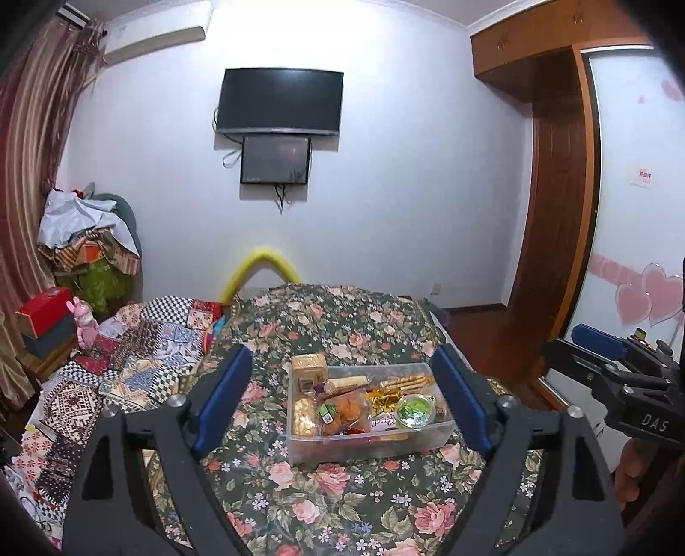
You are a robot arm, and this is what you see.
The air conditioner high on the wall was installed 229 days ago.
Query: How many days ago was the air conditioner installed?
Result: 229 days ago
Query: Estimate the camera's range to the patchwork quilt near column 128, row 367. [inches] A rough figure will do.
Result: About 24 in.
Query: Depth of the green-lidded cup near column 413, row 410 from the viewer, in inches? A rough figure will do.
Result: About 13 in.
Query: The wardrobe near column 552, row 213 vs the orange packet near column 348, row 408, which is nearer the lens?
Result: The orange packet.
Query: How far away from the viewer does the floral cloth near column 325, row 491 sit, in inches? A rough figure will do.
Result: About 10 in.
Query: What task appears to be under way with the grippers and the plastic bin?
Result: The grippers seem to be about to handle or sort the packaged food in the clear bin.
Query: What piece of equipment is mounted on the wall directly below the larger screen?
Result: A smaller dark screen is mounted directly below the larger one.
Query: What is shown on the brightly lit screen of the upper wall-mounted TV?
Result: Nothing, its screen is dark
